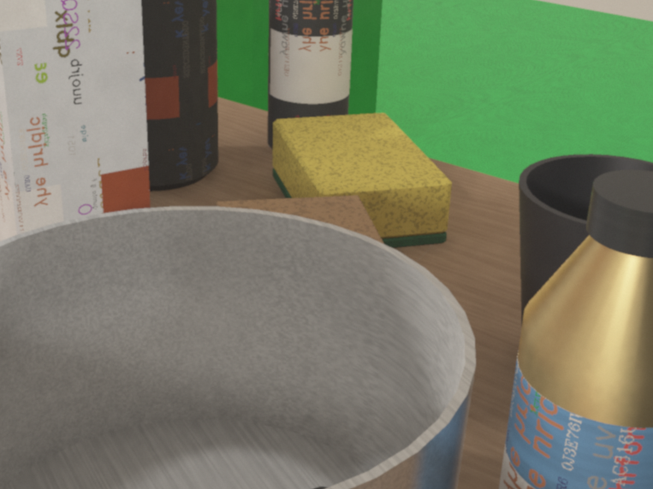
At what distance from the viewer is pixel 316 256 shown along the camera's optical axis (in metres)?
0.372

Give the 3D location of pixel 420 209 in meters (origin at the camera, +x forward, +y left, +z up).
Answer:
(0.558, -0.051, 0.019)

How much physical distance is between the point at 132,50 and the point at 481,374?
204 millimetres

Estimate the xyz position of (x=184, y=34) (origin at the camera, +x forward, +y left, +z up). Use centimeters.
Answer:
(58.3, 8.0, 11.9)

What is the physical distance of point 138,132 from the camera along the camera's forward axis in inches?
16.99

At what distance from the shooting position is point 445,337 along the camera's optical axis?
0.324m

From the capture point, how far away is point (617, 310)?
277mm

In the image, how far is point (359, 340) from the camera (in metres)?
0.373

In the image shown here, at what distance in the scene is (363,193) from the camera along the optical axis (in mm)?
544

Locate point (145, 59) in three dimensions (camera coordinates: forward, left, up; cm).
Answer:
(58.0, 10.2, 10.4)

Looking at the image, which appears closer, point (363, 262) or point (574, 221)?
point (363, 262)

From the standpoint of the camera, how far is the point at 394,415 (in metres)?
0.366

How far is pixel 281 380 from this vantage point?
400 mm

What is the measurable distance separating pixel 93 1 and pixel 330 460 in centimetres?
19.8

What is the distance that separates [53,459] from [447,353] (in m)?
0.161

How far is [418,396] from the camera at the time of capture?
0.349m

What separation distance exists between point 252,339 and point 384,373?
5.8 centimetres

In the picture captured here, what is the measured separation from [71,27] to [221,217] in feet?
0.321

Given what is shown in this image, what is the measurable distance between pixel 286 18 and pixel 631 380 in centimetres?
41.1
